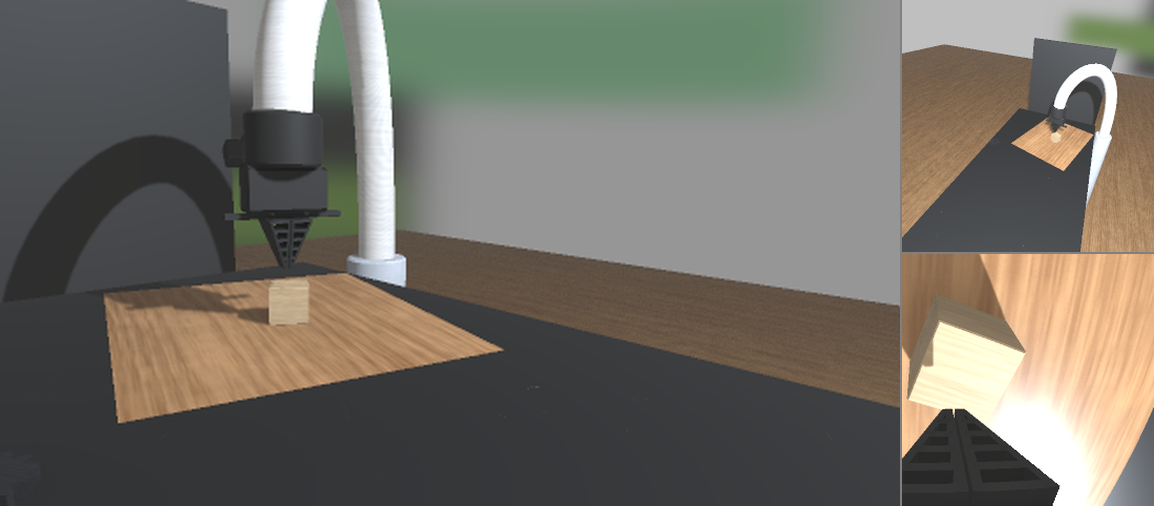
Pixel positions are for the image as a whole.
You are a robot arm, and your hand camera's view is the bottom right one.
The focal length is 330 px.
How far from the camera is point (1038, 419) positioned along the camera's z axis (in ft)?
0.682

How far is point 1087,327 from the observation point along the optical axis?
0.605 feet

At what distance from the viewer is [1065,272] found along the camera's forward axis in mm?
165

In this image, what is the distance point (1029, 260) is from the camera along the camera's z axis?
0.514 feet

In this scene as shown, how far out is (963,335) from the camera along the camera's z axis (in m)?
0.126

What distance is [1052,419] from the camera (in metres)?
0.211

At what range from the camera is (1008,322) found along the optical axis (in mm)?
170

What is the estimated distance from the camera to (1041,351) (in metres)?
0.184
